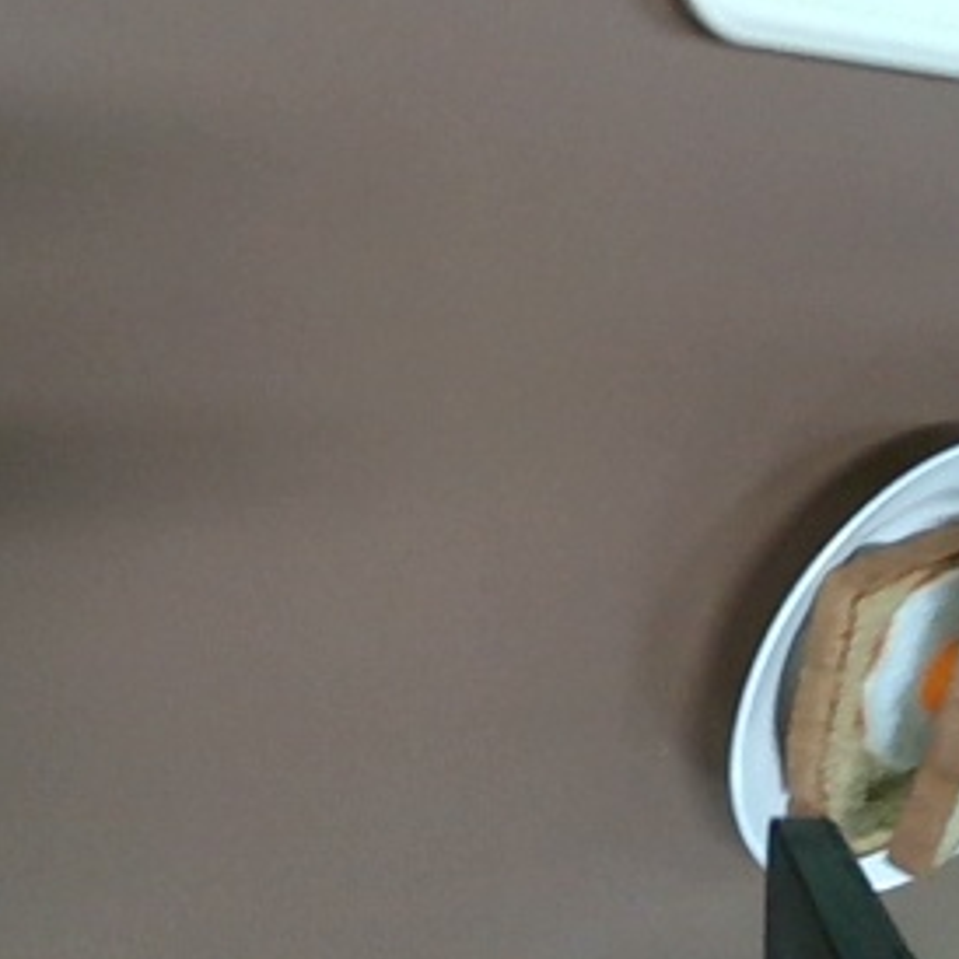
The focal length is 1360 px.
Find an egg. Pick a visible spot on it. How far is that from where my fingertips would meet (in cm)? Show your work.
Where the fingertips would meet: at (371, 846), depth ≈ 16.4 cm
Egg: at (908, 684), depth ≈ 54.9 cm
Forward = object depth - fingertip depth = 54.9 - 16.4 = 38.5 cm
Right of the fingertips ≈ 19.4 cm
Down from the fingertips ≈ 8.0 cm
Straight-line distance = sqrt(forward^2 + right^2 + down^2) = sqrt(38.5^2 + 19.4^2 + 8.0^2) = 43.8 cm
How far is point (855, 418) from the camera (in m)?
0.542
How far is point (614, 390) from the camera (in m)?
0.477
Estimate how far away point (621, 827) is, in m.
0.553
